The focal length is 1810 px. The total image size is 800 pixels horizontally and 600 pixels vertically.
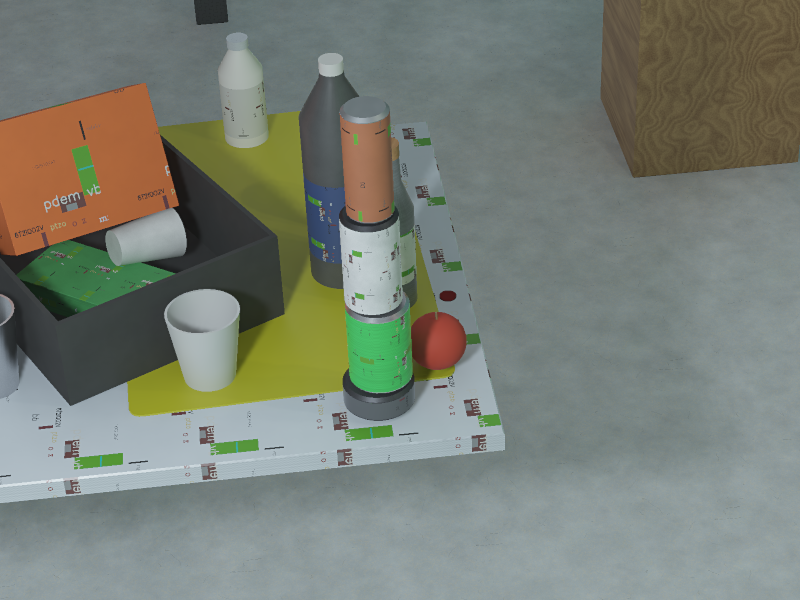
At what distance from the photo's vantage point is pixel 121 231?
7.526 feet

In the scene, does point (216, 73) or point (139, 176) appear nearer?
point (139, 176)

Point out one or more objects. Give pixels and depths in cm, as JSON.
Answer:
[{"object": "box", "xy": [80, 169], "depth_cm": 225.5}]

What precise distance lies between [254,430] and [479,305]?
139.7 centimetres

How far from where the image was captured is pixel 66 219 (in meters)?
2.248

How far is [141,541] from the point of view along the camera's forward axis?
2978 mm

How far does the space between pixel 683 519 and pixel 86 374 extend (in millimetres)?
1209

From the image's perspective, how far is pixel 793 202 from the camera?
3706 millimetres

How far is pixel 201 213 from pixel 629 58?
5.146 ft

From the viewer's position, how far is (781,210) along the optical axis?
3.685 m

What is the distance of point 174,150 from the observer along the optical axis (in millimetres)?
2383

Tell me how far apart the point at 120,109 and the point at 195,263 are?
231mm

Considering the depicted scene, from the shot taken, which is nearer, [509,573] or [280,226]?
[280,226]

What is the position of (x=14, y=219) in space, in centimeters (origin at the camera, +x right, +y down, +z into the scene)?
(-47.2, -9.9, 221.4)

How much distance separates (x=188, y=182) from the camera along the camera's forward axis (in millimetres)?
2377

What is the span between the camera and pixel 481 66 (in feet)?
13.799

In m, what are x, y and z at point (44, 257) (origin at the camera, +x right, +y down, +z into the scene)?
(-0.459, -0.055, 2.334)

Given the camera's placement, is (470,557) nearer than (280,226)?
No
